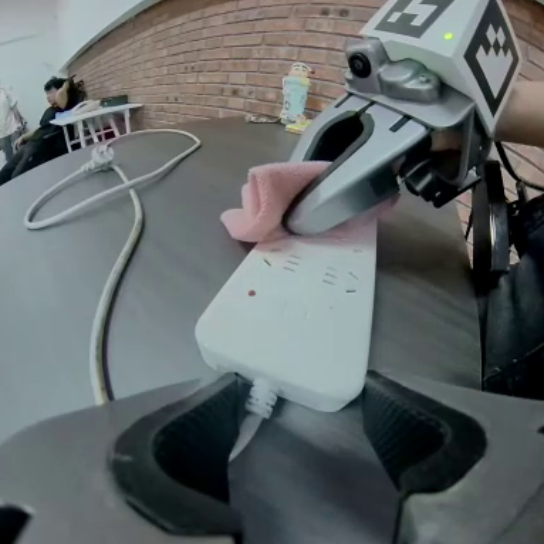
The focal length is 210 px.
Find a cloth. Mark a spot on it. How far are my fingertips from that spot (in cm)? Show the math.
Where the fingertips would meet: pixel (314, 367), depth ≈ 11.0 cm
Cloth: pixel (262, 210), depth ≈ 12.5 cm
Ahead = object depth − fingertip depth = 12.5 − 11.0 = 1.5 cm
Right of the fingertips ≈ -3.0 cm
Down from the fingertips ≈ -8.8 cm
Distance = √(ahead² + right² + down²) = √(1.5² + (-3.0)² + (-8.8)²) = 9.4 cm
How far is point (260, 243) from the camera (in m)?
0.146
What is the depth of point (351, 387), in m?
0.087
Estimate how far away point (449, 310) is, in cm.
16.9
